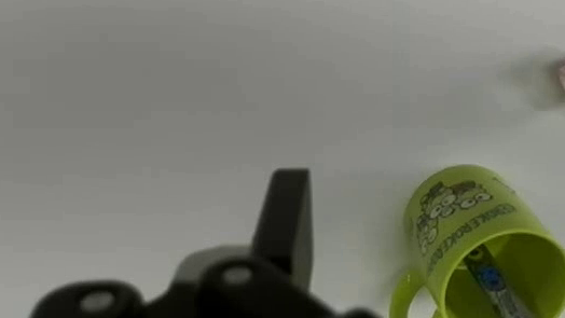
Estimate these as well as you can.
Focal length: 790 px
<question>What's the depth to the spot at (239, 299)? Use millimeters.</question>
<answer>Its depth is about 113 mm.</answer>
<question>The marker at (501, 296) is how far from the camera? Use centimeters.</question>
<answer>Its depth is about 49.3 cm.</answer>
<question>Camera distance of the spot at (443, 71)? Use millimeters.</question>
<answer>Maybe 510 mm.</answer>
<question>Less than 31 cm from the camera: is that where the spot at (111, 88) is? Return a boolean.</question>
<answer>False</answer>
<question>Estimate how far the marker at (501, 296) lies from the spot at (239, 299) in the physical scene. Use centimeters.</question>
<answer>It's about 41.2 cm.</answer>
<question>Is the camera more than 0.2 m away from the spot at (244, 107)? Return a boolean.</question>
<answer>True</answer>
